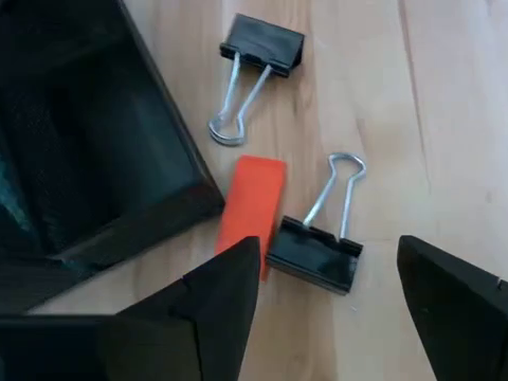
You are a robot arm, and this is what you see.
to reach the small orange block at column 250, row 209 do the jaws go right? No.
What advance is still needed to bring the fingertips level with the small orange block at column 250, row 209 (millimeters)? Around 29 mm.
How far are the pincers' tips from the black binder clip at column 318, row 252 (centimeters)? Around 1.8 cm.
